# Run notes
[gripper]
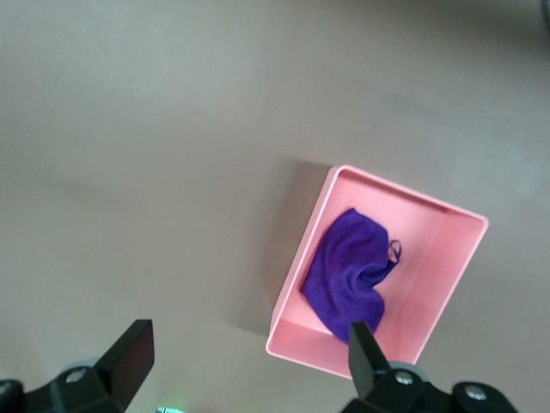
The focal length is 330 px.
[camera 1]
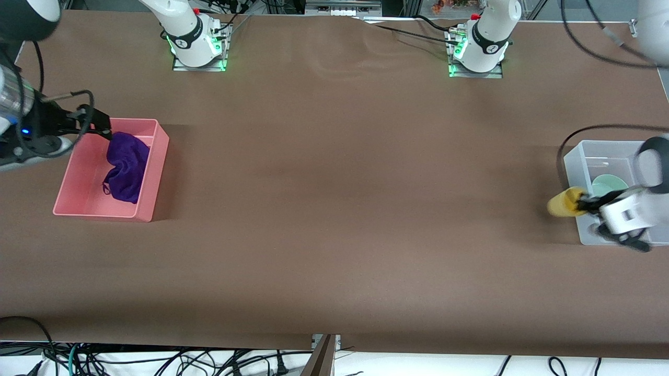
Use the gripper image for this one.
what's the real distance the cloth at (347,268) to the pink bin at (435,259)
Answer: 154mm
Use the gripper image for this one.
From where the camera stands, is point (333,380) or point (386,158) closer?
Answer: point (386,158)
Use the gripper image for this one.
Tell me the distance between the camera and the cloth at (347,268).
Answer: 564mm
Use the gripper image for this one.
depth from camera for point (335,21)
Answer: 513mm
